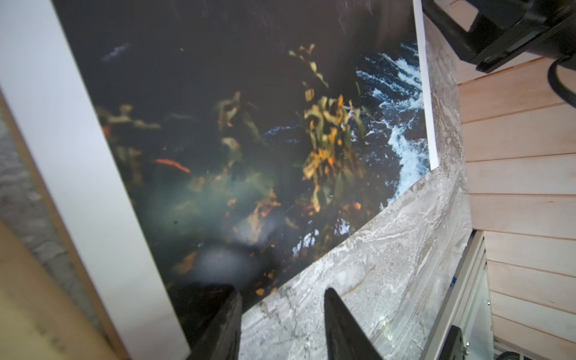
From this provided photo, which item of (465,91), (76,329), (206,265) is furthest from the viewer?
(465,91)

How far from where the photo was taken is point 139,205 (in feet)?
0.24

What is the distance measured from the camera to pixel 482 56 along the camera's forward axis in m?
0.20

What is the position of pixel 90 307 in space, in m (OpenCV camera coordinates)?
(-0.063, 0.037, 0.066)

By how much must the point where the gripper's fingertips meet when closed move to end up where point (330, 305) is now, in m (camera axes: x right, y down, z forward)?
(0.020, -0.006, -0.013)

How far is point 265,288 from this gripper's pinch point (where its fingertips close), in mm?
15

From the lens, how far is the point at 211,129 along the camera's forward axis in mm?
88

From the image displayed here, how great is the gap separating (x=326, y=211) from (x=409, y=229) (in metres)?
0.13

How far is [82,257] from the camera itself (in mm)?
64

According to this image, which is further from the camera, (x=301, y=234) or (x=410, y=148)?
(x=410, y=148)

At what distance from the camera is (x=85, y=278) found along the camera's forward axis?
6.6 centimetres

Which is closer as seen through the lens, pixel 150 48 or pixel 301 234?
pixel 150 48

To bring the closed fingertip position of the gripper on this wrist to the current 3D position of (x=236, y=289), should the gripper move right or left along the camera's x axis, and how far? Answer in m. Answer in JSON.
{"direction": "left", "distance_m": 0.021}

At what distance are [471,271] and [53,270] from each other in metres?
0.52

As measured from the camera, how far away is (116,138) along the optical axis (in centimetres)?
6.9

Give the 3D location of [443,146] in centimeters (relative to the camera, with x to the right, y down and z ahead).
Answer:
(22.1, -5.0, 27.5)

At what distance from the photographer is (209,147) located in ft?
0.29

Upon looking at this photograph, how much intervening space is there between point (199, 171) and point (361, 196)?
0.397 feet

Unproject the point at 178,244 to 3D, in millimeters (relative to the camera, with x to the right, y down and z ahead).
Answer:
(-41, 22, 81)

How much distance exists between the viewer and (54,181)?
6.0 centimetres

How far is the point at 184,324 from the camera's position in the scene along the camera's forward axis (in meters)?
0.08

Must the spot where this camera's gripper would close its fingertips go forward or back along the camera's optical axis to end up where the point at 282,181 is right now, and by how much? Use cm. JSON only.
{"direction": "forward", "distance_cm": 1.7}

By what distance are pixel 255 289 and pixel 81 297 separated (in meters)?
0.07

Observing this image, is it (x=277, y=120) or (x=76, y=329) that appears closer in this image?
(x=76, y=329)

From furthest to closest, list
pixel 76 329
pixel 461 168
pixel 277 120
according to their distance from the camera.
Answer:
pixel 461 168 > pixel 277 120 > pixel 76 329

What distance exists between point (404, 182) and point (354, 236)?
0.09 metres

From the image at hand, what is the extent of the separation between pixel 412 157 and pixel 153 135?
232 millimetres
